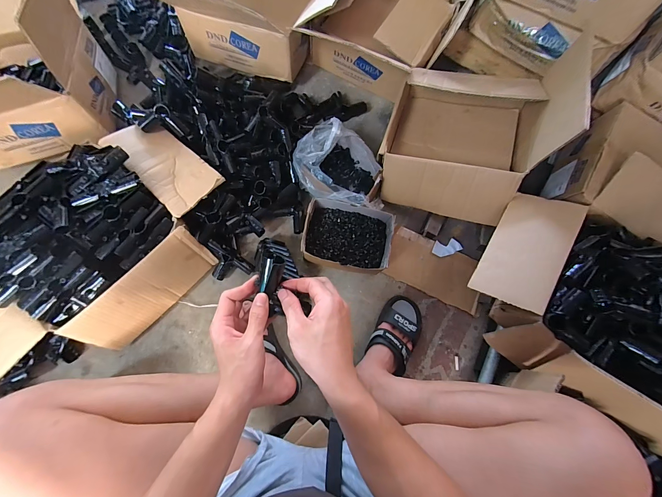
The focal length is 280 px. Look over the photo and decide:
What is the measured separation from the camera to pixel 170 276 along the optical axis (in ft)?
2.114

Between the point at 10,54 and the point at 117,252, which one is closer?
the point at 117,252

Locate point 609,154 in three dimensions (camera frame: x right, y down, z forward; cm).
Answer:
(61.1, -20.5, 62.4)

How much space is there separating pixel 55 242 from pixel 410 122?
0.887m

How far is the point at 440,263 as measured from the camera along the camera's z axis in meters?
0.772

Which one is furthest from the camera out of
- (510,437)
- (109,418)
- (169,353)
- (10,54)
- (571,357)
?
(10,54)

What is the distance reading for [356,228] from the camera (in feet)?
2.405

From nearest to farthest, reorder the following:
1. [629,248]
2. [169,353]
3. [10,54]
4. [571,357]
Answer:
[571,357], [629,248], [169,353], [10,54]

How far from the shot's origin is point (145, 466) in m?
0.389

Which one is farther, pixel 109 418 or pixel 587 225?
pixel 587 225

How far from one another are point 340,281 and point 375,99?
589 millimetres

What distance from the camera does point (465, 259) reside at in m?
0.764

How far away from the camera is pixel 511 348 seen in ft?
1.967

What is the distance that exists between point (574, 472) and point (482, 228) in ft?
1.730

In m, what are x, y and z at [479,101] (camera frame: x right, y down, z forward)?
(0.423, -0.421, 0.814)

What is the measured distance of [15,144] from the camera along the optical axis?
0.669m

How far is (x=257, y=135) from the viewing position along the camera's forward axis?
0.707 m

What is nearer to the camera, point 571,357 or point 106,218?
point 571,357

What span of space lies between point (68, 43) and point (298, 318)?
0.844 m

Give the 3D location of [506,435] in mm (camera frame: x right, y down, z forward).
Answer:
(224, 239, 364)

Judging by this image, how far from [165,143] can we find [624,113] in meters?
1.071

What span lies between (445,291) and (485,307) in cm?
10.6

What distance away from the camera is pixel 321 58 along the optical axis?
0.874 metres
